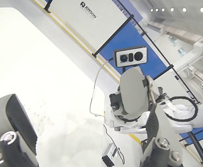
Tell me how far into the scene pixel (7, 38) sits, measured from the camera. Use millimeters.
402 mm.
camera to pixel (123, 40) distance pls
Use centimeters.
The camera is 296.9 cm from pixel (123, 40).
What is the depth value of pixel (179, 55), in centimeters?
Pixel (179, 55) sits about 662.2 cm away.
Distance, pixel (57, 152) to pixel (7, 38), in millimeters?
Approximately 385 mm.
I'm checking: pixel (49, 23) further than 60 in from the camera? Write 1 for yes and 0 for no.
1
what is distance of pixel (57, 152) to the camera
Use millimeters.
It's roughly 291 mm from the lens.
